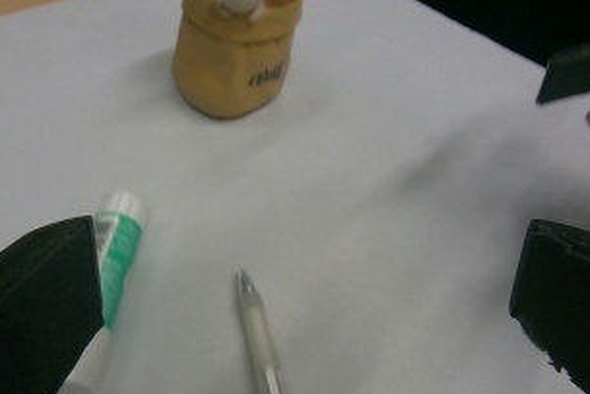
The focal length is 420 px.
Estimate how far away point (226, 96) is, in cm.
27.6
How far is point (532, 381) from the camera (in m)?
0.21
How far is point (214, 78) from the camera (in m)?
0.27
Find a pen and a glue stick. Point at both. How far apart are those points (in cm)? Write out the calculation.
Pen: pixel (253, 311), depth ≈ 21.0 cm
Glue stick: pixel (121, 214), depth ≈ 20.8 cm
Offset across the image ≈ 8.1 cm
Depth offset = 21.0 - 20.8 = 0.2 cm
Total distance = sqrt(offset across the image^2 + depth offset^2) = sqrt(8.1^2 + 0.2^2) = 8.1 cm
